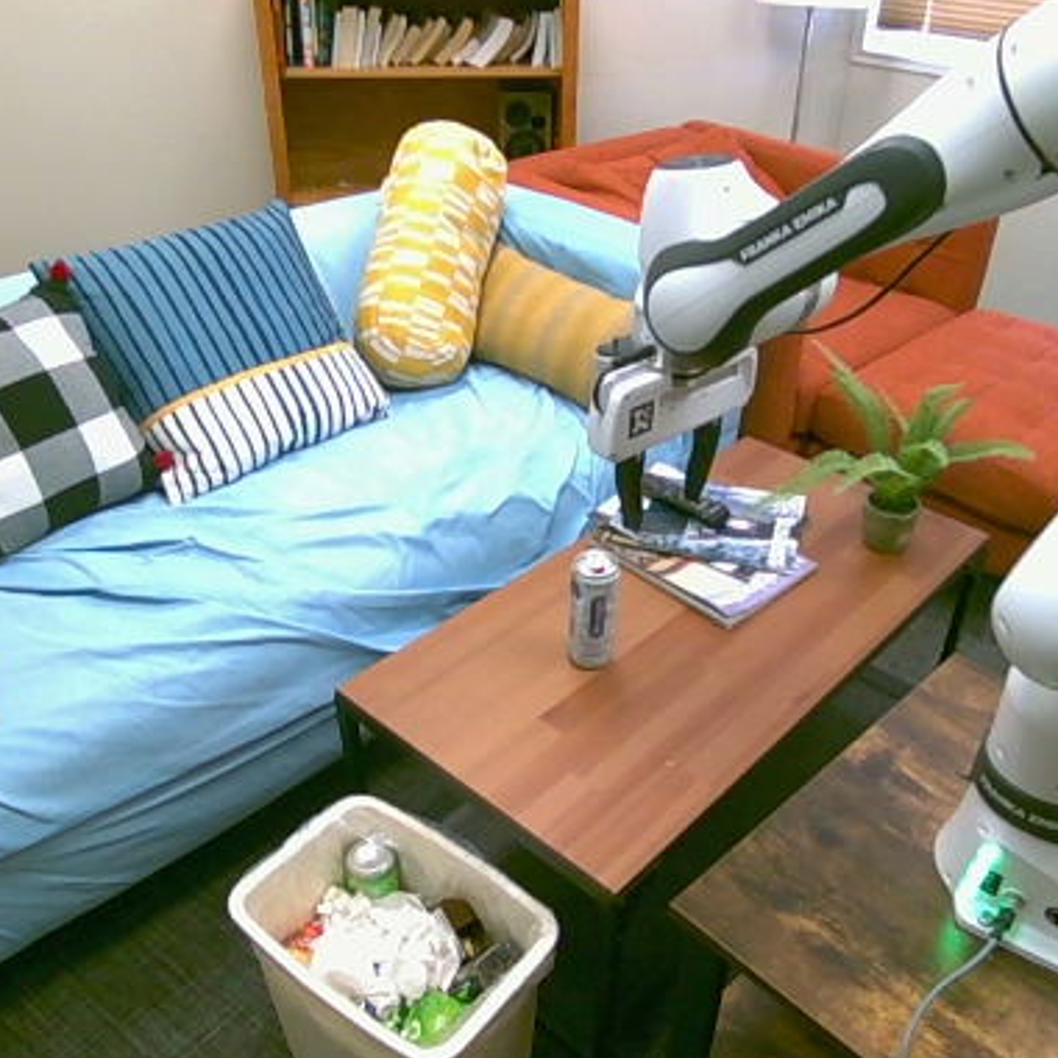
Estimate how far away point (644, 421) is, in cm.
100.8
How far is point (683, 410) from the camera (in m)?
1.039
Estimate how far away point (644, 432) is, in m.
1.015
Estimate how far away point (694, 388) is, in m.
1.040
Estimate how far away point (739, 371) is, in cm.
107.2
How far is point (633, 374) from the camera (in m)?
0.989
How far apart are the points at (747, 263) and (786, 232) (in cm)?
3.7
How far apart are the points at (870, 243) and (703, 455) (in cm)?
38.7
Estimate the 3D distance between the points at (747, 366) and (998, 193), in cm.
37.4
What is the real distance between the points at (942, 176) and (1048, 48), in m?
0.090
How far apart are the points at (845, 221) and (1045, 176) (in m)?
0.124
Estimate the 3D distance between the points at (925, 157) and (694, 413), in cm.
38.0
